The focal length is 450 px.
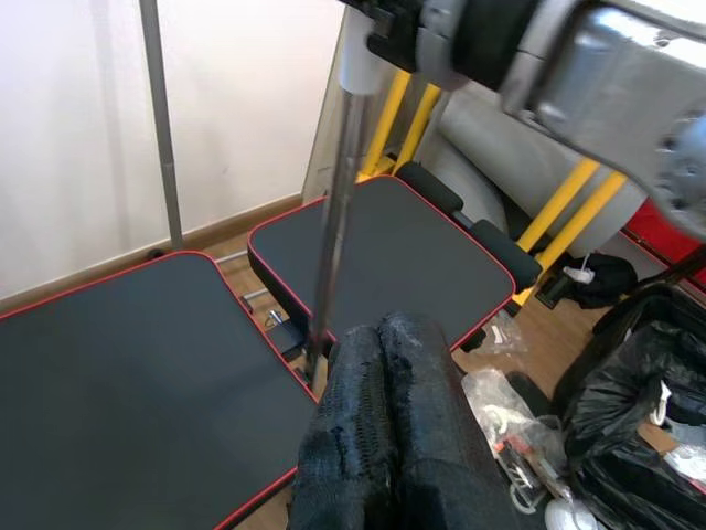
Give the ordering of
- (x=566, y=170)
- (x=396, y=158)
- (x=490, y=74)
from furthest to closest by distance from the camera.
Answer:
(x=396, y=158) > (x=566, y=170) > (x=490, y=74)

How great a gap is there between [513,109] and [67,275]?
0.992 m

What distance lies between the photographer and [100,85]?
2.261 ft

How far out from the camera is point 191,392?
412mm

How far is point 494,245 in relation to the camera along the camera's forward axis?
66.3 centimetres

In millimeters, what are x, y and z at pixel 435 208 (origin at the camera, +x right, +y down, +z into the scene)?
(114, -91, 677)

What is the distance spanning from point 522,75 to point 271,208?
1.115 metres

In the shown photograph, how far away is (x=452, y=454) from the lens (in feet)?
0.206

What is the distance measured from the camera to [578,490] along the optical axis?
891mm

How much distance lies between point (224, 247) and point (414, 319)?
44.34 inches

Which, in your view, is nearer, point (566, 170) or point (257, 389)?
point (257, 389)

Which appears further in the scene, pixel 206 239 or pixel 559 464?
pixel 206 239

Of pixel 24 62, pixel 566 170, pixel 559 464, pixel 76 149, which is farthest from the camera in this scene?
pixel 566 170

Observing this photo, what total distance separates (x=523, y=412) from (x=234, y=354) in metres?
0.800

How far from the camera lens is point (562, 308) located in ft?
4.454

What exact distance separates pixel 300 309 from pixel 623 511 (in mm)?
816

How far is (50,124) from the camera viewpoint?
26.71 inches

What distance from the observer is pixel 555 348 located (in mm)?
1238

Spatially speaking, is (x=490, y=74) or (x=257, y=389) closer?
(x=490, y=74)

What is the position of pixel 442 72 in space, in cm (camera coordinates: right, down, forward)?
(3.4, -8.0, 18.2)

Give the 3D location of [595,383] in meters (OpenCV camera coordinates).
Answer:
(0.462, 0.224, 0.885)

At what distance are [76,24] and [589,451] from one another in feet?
3.582

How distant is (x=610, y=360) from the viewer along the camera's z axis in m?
0.918
